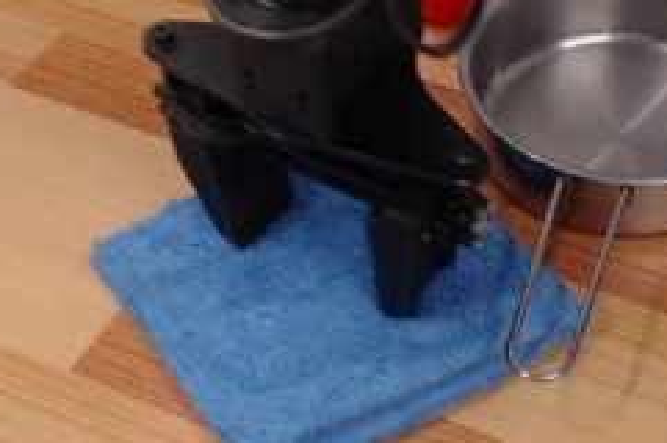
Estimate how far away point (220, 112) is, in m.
0.450
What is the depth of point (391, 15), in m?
0.414
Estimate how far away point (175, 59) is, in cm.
43.8
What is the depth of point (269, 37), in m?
0.380
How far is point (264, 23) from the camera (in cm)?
38.1
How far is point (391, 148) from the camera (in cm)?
41.4
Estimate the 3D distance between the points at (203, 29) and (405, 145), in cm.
6.8
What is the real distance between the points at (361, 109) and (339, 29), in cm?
4.2
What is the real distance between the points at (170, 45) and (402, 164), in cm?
7.5
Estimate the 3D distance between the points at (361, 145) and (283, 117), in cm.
2.1
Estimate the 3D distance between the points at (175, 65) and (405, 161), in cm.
7.0
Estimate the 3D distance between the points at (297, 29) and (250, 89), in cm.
4.2
